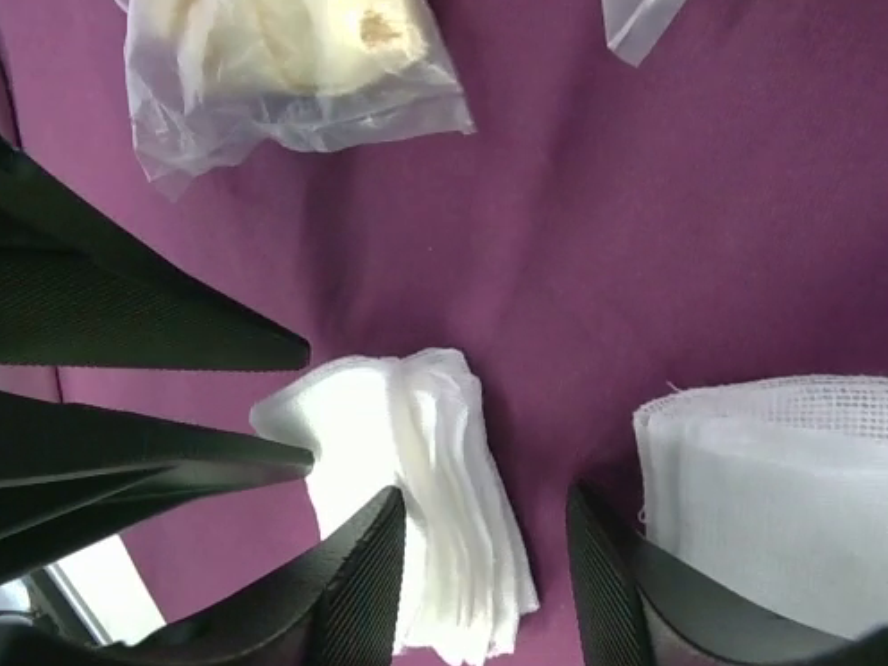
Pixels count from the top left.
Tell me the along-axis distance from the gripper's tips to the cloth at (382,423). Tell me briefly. To be level with the cloth at (382,423), the gripper must still advance 0.012 m.
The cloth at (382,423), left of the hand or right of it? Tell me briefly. With the gripper as reference, the cloth at (382,423) sits to the left.
